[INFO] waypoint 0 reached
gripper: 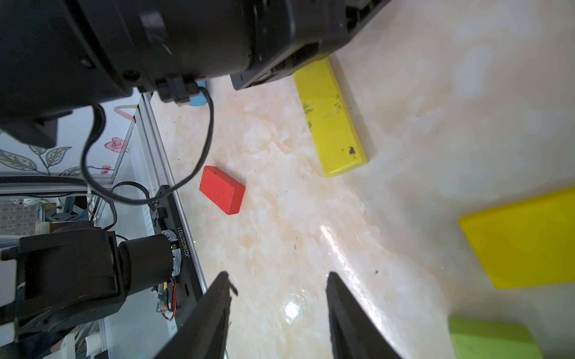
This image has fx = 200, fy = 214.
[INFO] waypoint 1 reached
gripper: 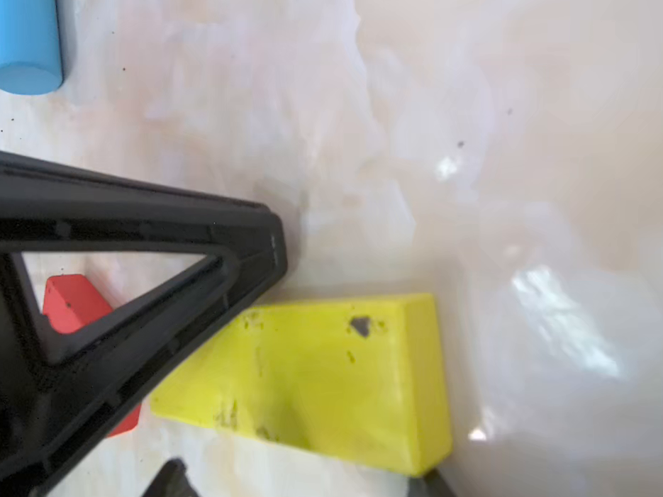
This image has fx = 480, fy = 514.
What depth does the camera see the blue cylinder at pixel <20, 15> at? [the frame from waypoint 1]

Roughly 188 millimeters

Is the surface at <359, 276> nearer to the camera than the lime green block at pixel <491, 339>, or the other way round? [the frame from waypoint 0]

The lime green block at pixel <491, 339>

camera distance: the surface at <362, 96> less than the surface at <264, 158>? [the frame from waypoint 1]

Yep

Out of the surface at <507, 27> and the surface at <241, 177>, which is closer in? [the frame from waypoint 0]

The surface at <507, 27>

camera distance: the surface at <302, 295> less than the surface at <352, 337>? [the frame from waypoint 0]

Nope

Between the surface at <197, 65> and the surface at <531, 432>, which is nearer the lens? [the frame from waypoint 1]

The surface at <531, 432>

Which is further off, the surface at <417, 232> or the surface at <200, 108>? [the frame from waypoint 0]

The surface at <200, 108>

